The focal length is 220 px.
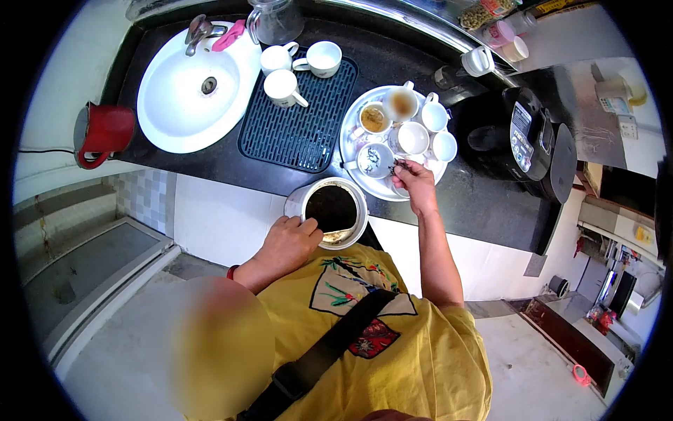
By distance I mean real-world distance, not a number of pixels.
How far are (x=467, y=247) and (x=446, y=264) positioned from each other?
1.31 metres

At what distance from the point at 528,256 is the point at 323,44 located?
251.6 cm

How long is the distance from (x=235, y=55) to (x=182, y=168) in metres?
0.36

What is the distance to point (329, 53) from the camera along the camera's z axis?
392 mm

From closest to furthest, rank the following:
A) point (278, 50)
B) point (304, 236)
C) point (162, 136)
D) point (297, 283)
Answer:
1. point (297, 283)
2. point (304, 236)
3. point (278, 50)
4. point (162, 136)

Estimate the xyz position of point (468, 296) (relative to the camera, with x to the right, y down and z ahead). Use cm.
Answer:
(110.4, 74.7, 154.5)

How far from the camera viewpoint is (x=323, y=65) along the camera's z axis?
402 millimetres

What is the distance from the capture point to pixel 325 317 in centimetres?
22.8

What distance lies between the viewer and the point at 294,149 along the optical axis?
513 millimetres

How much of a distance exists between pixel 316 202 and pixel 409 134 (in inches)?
10.79

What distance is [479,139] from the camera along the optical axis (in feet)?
1.65

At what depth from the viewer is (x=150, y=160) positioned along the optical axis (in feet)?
1.56

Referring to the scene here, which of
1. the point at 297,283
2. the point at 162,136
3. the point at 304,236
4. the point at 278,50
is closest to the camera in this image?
the point at 297,283

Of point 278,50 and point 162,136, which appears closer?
point 278,50

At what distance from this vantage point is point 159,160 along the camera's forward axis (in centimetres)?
47.6

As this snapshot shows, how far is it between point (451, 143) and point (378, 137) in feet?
0.66

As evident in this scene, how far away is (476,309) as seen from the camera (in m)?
1.44

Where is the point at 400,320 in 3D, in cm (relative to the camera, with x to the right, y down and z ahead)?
(6.8, 13.0, 22.6)

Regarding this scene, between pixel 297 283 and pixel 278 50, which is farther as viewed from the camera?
pixel 278 50

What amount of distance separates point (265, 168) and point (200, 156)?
0.21 meters

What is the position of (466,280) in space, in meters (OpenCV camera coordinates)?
(1.019, 0.572, 1.498)

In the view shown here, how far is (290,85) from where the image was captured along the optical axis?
0.40 meters

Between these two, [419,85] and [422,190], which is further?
[419,85]
